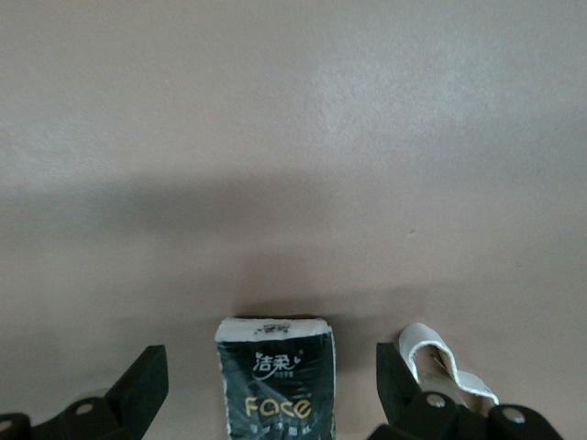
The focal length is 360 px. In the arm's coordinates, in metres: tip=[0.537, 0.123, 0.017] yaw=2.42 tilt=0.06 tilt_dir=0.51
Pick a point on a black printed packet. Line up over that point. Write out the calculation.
Black printed packet: at (275, 385)
Spot straight below the gripper: (272, 350)
Error right in the image ≈ 0.002 m
Error up in the image ≈ -0.011 m
Image right, in the arm's axes = (cos(yaw), sin(yaw)) = (cos(2.42), sin(2.42)) = (-0.751, 0.661)
Image up, in the arm's axes = (-sin(yaw), cos(yaw)) = (-0.661, -0.751)
Move = error right * image right + error up * image up = 0.002 * (-0.751, 0.661) + (-0.011) * (-0.661, -0.751) = (0.006, 0.010) m
New position = tip + move = (0.537, 0.123) + (0.006, 0.010) = (0.543, 0.133) m
Distance to move = sqrt(0.006^2 + 0.010^2) = 0.012 m
Already lined up (within 0.02 m)? 0.012 < 0.02, so yes
